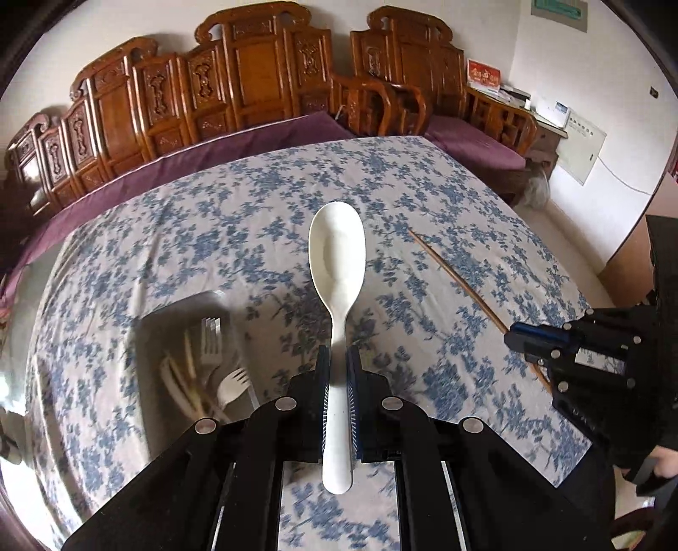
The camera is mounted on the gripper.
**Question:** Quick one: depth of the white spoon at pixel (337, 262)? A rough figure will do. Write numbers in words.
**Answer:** Six inches

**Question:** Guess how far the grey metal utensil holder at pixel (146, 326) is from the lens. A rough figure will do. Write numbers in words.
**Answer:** Nine inches

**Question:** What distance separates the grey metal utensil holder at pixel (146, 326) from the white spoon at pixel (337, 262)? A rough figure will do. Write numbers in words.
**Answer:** Nine inches

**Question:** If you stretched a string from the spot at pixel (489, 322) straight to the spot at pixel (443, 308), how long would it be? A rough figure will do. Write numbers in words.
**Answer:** Three inches

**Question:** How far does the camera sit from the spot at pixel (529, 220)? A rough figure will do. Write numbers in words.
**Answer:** Fifty-one inches

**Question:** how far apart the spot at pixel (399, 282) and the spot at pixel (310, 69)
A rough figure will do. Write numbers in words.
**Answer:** Forty-five inches

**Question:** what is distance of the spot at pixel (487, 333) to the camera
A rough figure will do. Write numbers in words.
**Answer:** Eleven inches

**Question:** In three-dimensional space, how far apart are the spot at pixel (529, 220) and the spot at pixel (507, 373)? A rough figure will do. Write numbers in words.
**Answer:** Sixty-one inches

